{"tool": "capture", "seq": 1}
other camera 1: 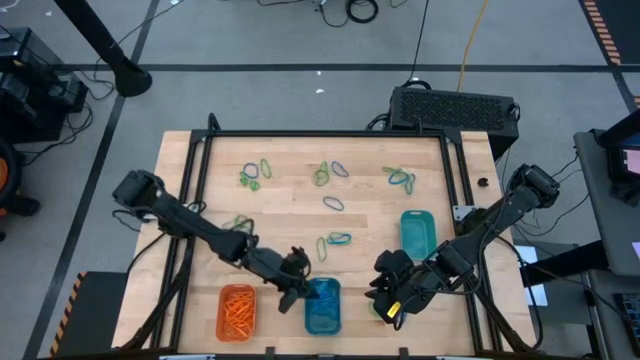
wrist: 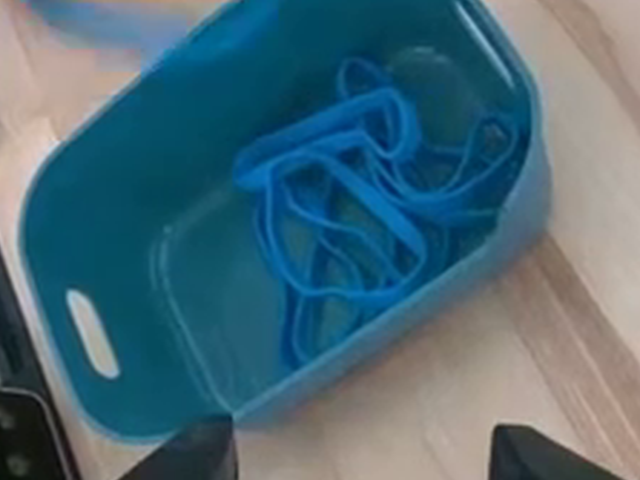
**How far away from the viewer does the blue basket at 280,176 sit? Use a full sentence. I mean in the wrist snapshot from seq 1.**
The blue basket at 280,176 lies at roughly 30.3cm from the camera.

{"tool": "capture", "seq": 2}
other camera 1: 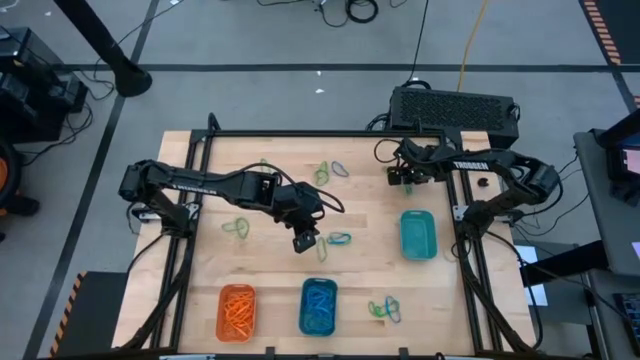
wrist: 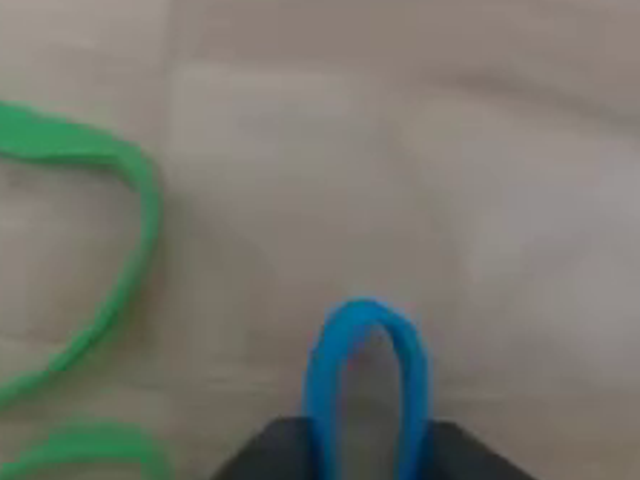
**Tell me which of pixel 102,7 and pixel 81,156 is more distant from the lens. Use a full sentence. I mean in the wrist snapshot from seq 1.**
In terms of distance to the camera, between pixel 102,7 and pixel 81,156 the larger belongs to pixel 102,7.

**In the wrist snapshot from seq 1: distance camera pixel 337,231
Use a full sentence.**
The depth at pixel 337,231 is 29.9cm.

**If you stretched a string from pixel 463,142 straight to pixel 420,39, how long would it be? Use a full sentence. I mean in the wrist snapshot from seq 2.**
As the crow flies, pixel 463,142 to pixel 420,39 is 1.3cm.

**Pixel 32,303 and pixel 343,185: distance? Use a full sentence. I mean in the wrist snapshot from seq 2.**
The segment joining pixel 32,303 and pixel 343,185 has a length of 3.9cm.

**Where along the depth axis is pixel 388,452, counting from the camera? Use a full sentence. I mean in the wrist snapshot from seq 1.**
Seen from the camera, pixel 388,452 lies at a depth of 28.3cm.

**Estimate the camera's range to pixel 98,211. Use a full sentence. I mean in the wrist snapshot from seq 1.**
Pixel 98,211 has a depth from the camera of 31.1cm.

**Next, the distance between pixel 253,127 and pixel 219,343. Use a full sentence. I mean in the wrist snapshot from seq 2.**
The distance separating pixel 253,127 and pixel 219,343 is roughly 2.5cm.

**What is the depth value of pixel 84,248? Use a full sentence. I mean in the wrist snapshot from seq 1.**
Pixel 84,248 is at a depth of 30.8cm.

